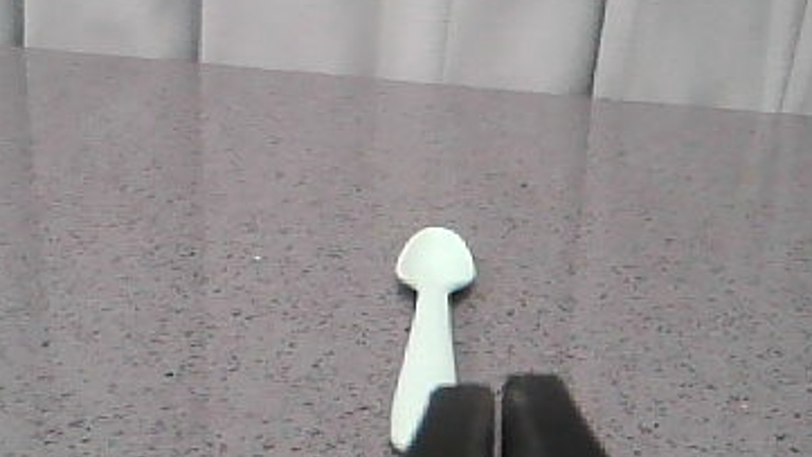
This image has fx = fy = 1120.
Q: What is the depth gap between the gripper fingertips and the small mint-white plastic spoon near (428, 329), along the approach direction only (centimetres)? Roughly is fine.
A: About 26 cm
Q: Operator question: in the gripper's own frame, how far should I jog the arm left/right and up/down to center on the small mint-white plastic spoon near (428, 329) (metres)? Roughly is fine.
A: Left 0.02 m, down 0.13 m
